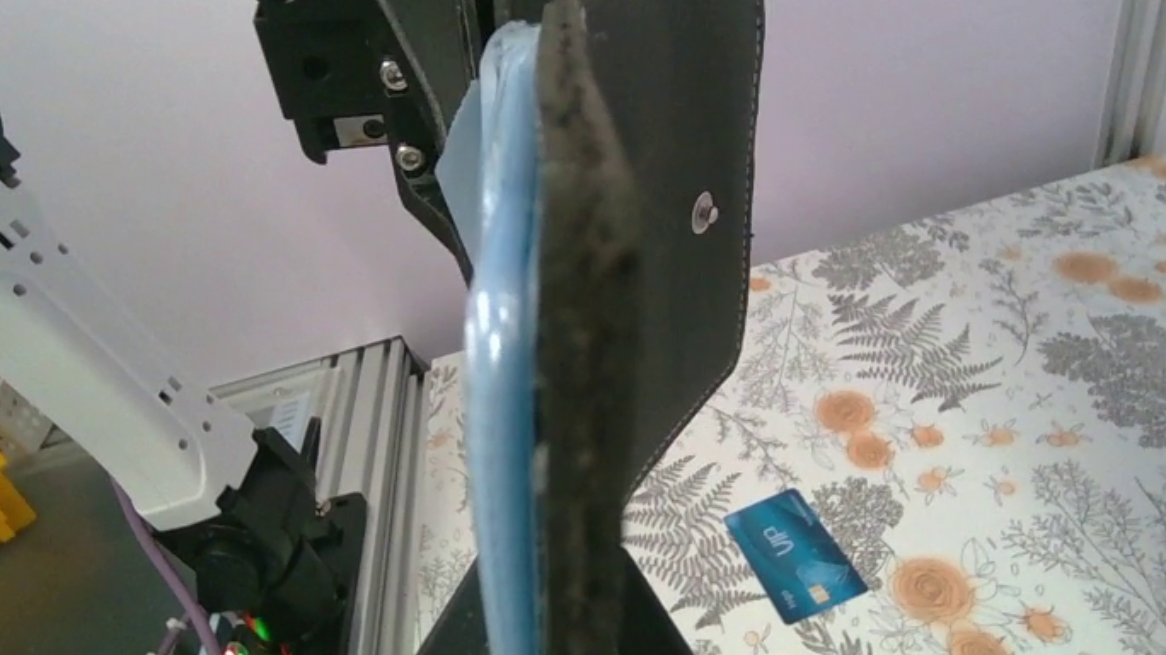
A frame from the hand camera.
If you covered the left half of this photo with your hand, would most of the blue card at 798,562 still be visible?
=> yes
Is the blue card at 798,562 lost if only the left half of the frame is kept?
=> yes
